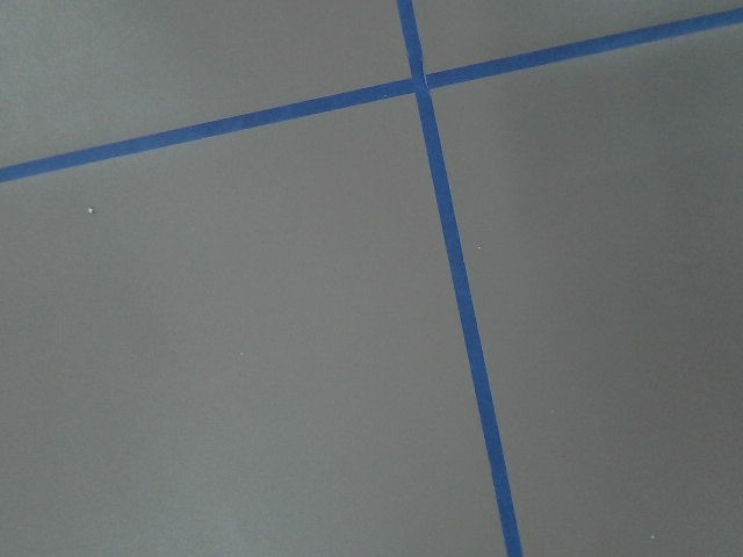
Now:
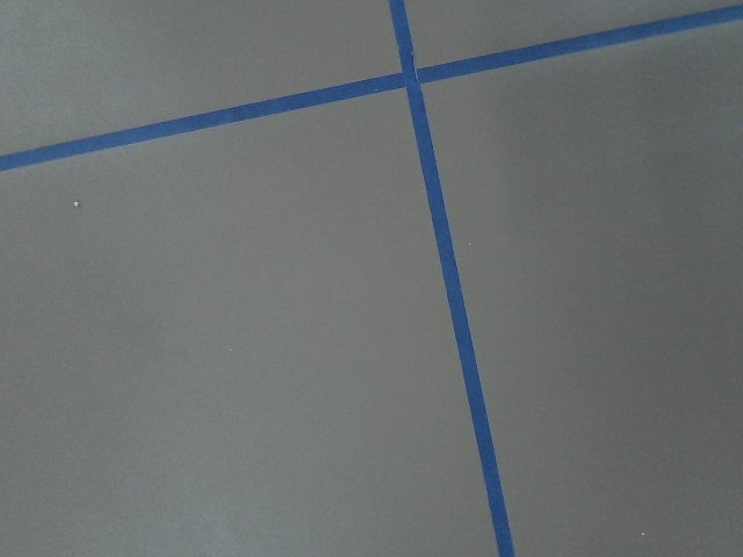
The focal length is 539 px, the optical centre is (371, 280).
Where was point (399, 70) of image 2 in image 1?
[409, 76]
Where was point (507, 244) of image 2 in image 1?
[516, 248]
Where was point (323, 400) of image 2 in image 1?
[333, 403]
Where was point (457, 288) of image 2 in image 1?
[466, 292]
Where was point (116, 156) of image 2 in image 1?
[130, 163]
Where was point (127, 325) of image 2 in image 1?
[141, 329]
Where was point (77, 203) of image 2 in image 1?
[91, 210]
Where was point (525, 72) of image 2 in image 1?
[533, 76]
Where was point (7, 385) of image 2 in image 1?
[25, 388]
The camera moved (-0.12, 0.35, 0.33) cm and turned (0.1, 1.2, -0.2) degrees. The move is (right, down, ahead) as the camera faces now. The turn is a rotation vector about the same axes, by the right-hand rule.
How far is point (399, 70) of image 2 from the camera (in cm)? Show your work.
Same point in image 1: (409, 76)
Lens distortion: small
With the camera's turn undone = (409, 76) rotated by (-0.1, -1.2, 0.2) degrees = (398, 77)
Disparity in y = 77 - 70 = 7 px, too small to triangulate
Depth ~ 35.6 cm
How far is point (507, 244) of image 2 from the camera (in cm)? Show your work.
Same point in image 1: (516, 248)
Lens distortion: small
With the camera's turn undone = (516, 248) rotated by (-0.1, -1.2, 0.2) degrees = (504, 250)
Disparity in y = 250 - 244 = 6 px, too small to triangulate
Depth ~ 35.3 cm
